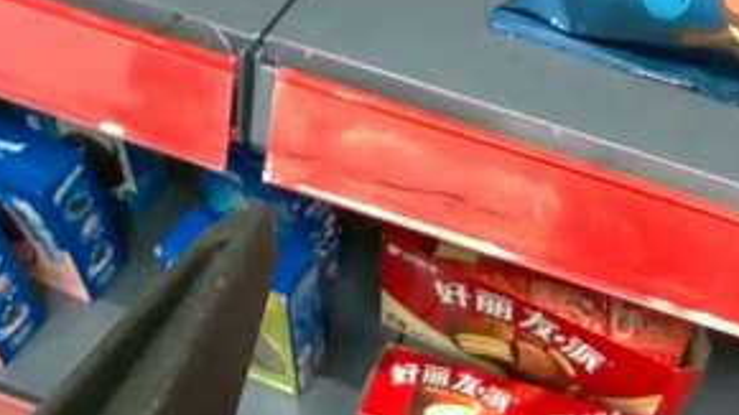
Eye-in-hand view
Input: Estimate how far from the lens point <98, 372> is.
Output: 9.2 centimeters.
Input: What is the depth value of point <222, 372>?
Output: 10.6 centimeters.
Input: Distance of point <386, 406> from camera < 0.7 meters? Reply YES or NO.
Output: YES.
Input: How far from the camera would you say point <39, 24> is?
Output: 31.4 centimeters.
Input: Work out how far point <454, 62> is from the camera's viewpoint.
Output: 28.6 centimeters.
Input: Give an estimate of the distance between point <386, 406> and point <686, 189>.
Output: 31.4 centimeters.
